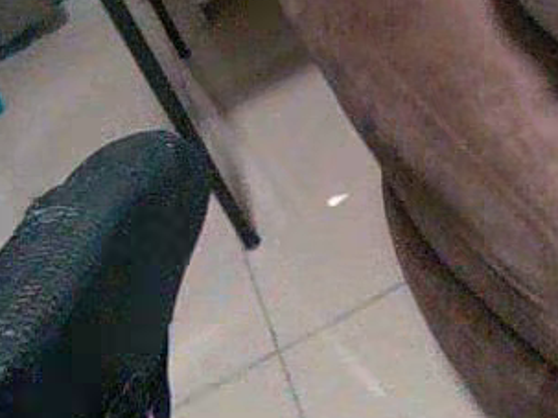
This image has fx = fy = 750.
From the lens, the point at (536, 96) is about 0.357 meters away.
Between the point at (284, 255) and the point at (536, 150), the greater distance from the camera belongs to the point at (284, 255).
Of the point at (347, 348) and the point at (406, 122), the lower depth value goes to the point at (406, 122).
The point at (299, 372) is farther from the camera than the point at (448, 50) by 0.628 meters.
